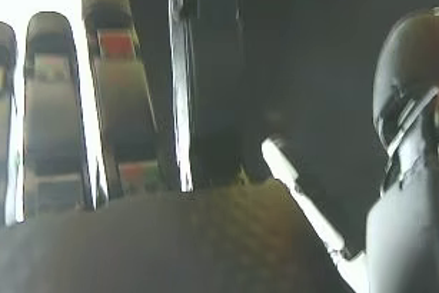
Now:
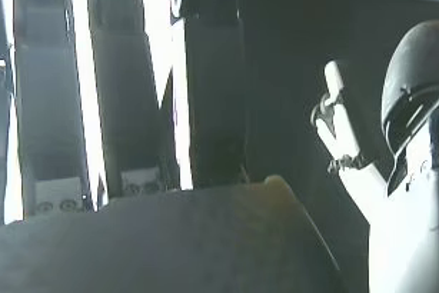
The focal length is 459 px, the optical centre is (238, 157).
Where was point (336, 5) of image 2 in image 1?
[276, 8]
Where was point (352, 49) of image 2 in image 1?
[303, 56]
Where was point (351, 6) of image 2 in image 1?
[292, 7]
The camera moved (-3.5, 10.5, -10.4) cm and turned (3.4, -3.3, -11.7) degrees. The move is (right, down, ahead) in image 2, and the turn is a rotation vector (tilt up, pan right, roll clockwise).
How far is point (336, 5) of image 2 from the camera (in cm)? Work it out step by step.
Same point in image 1: (276, 8)
Lens distortion: small
Corrected for the turn = (276, 8) rotated by (-3.4, 3.3, 11.7) degrees = (328, 50)
Parallax in y = 50 - 5 = 45 px
Pixels from centre = 50 - 157 = -107 px
Depth = (focal length * move down - pixels from centre * move ahead) / parallax = (459 * 10.5 - (-107) * (-10.4)) / 45 = (4819.5 - 1112.8) / 45 = 3706.7 / 45 = 82.4 cm
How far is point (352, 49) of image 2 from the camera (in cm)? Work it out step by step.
Same point in image 1: (303, 56)
Lens distortion: small
Corrected for the turn = (303, 56) rotated by (-3.4, 3.3, 11.7) degrees = (346, 101)
Parallax in y = 101 - 49 = 52 px
Pixels from centre = 101 - 157 = -56 px
Depth = (focal length * move down - pixels from centre * move ahead) / parallax = (459 * 10.5 - (-56) * (-10.4)) / 52 = (4819.5 - 582.4) / 52 = 4237.1 / 52 = 81.5 cm
